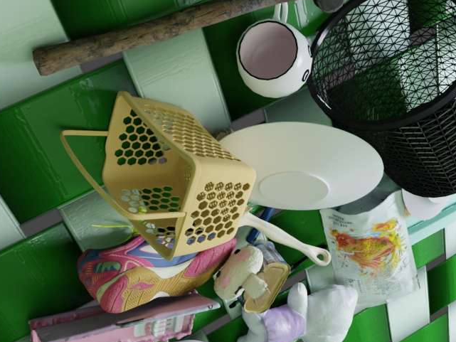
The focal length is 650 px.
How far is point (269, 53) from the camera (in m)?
0.749
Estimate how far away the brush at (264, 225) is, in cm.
94.2
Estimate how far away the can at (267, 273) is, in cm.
99.9
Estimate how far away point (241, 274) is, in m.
0.899
